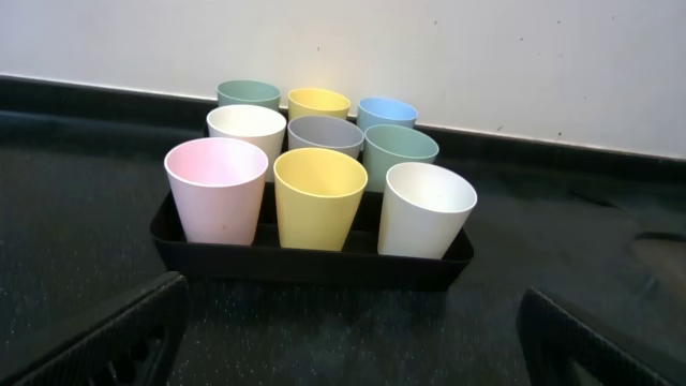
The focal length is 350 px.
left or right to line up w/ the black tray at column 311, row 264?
left
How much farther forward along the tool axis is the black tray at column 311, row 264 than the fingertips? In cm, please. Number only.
14.4
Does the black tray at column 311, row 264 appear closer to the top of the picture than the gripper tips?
yes
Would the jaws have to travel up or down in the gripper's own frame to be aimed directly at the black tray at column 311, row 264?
down
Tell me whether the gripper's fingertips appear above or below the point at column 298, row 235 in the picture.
below
